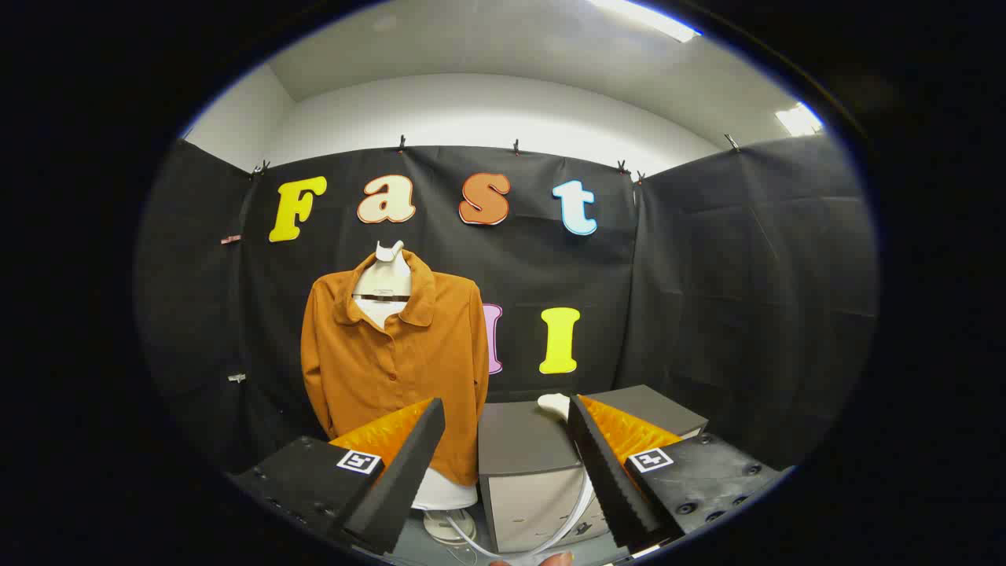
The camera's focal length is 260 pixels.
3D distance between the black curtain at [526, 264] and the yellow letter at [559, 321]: 29.8 cm
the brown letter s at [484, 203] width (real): 17.1 cm
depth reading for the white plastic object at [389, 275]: 52.0 cm
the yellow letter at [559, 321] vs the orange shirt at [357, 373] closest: The orange shirt
